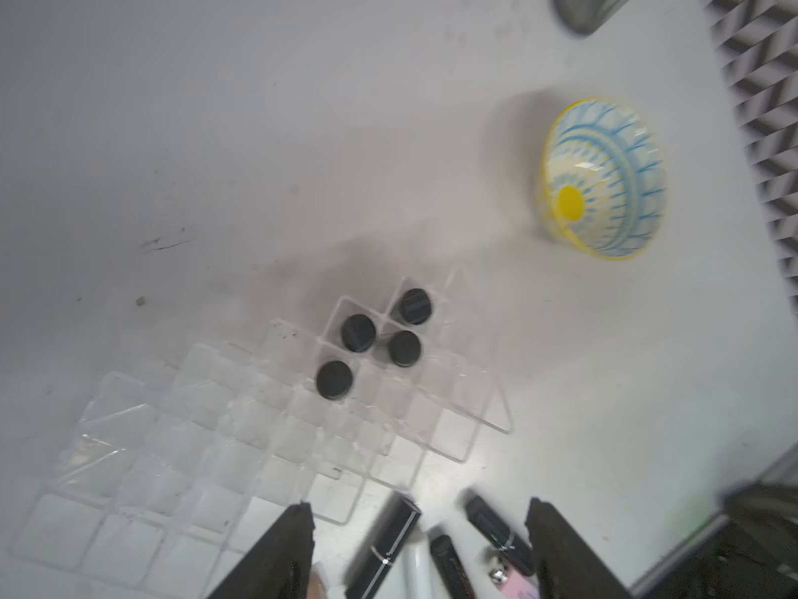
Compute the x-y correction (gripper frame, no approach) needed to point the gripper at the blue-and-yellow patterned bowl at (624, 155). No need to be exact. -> You'd move 19 centimeters right and 8 centimeters up.
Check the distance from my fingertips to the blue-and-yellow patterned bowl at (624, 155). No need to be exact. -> Close to 34 centimeters.
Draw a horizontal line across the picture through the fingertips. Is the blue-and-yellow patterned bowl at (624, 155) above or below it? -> The blue-and-yellow patterned bowl at (624, 155) appears above the fingertips in the picture.
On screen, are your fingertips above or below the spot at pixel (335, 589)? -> The fingertips appear above the spot at pixel (335, 589) in the image.
